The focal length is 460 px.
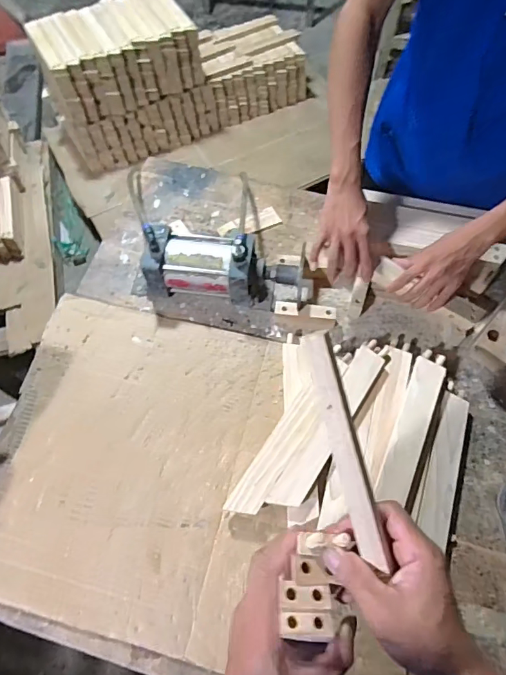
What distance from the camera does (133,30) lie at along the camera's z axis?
5.260 ft

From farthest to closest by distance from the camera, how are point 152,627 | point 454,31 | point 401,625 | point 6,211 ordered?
point 6,211, point 454,31, point 152,627, point 401,625

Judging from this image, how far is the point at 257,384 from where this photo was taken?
30.44 inches

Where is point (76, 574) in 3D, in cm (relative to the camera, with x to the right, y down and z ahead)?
(-25.1, 33.7, 65.5)

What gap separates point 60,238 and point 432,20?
1.475 meters

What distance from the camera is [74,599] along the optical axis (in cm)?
64.3

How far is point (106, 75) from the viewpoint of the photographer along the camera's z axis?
5.219 feet

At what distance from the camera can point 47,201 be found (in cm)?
178.6

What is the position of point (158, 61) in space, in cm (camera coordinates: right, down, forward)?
(-33.9, -98.6, 164.8)

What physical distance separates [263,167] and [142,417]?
1.686m

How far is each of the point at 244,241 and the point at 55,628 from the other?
640 millimetres

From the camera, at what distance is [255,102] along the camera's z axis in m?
2.007

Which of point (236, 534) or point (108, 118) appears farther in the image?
point (108, 118)

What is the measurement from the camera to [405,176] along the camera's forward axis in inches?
35.70

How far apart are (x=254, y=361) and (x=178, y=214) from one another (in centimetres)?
37.6

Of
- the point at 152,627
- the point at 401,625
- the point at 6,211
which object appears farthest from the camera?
the point at 6,211

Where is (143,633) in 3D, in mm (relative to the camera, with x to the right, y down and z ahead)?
(-148, 400, 624)

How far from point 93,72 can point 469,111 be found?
1319mm

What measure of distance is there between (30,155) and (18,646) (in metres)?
1.770

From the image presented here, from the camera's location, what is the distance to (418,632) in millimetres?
343

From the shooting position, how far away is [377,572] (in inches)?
15.15

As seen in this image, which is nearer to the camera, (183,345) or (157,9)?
(183,345)

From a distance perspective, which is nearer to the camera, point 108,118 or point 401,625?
point 401,625
